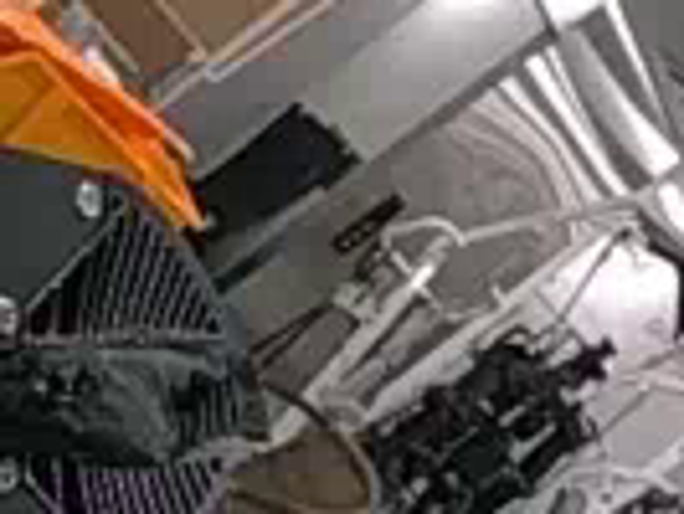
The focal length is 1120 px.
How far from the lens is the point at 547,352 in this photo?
339.0 cm

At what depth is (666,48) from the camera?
5.528 meters

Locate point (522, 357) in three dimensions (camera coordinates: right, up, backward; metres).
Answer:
(0.525, -0.291, -3.227)

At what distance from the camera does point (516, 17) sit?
6.088 metres

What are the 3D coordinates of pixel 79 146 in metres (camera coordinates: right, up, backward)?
(-0.312, 0.131, -1.497)

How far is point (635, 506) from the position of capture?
168.55 inches

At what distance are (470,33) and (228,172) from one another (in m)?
1.483

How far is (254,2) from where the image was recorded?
3.986 meters

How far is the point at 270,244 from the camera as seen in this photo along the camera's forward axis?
17.815 feet

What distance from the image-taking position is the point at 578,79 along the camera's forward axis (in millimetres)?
6441

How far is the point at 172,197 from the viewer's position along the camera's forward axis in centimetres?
159.1

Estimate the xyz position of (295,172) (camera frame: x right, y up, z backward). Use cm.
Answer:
(-19.9, 40.6, -573.1)

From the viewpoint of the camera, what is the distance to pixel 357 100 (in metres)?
6.131
